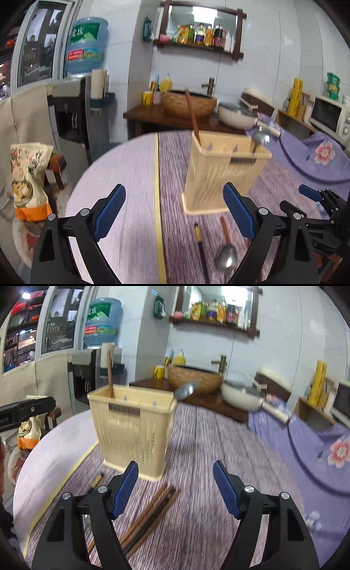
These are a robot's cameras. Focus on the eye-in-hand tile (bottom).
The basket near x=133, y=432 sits 194 mm from the camera.
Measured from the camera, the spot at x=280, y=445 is 492 mm away.
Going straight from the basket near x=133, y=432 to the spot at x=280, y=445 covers 644 mm.
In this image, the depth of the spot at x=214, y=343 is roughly 915 mm.
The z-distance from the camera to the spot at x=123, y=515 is 173 mm.
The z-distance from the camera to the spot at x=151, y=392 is 229 mm.
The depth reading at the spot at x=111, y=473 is 242 mm.
